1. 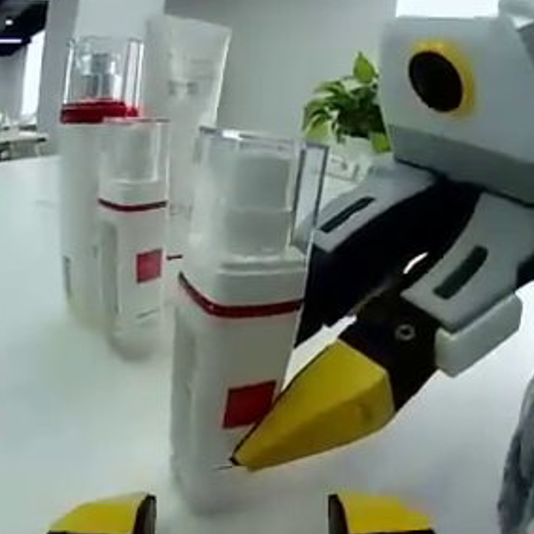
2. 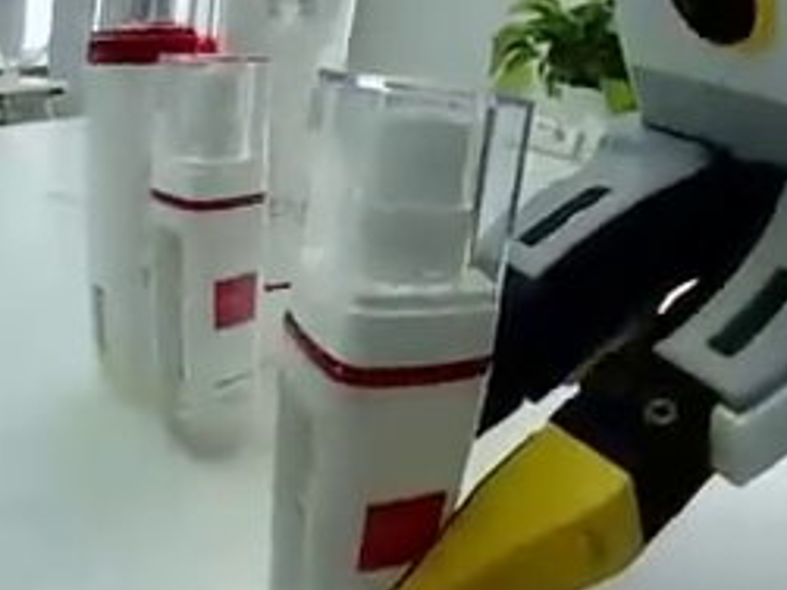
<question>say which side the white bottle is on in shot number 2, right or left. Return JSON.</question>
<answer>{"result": "left"}</answer>
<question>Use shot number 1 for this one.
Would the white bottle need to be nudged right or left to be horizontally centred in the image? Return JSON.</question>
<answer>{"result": "right"}</answer>
